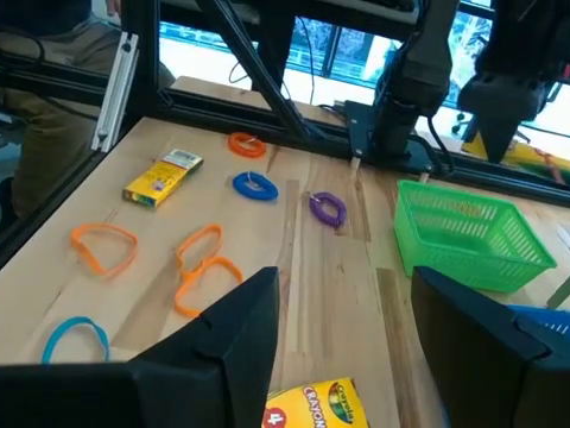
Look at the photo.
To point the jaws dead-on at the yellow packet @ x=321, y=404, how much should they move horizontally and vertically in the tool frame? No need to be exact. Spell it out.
left seven millimetres, down one hundred fifty-six millimetres
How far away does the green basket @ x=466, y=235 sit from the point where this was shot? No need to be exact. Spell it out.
four hundred eighty millimetres
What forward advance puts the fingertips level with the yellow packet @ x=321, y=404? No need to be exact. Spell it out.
one hundred one millimetres
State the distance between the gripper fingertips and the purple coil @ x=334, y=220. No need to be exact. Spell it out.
three hundred thirty-seven millimetres
